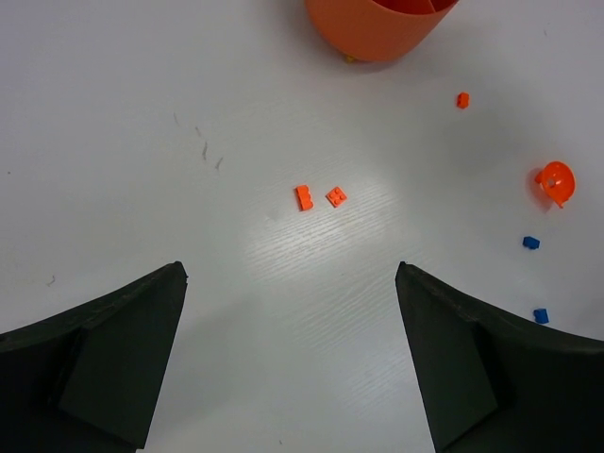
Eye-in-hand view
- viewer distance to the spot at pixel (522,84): 18.2 inches
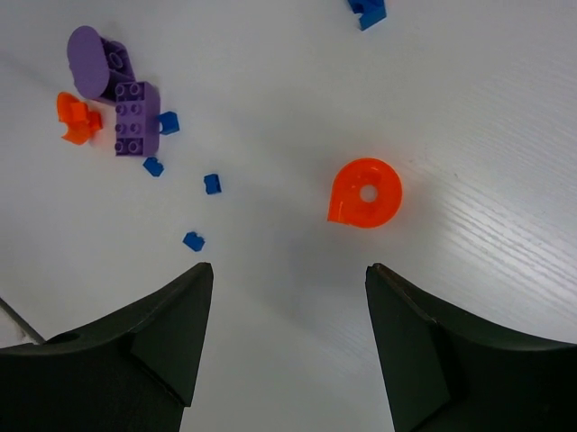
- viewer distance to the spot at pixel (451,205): 9.4 inches
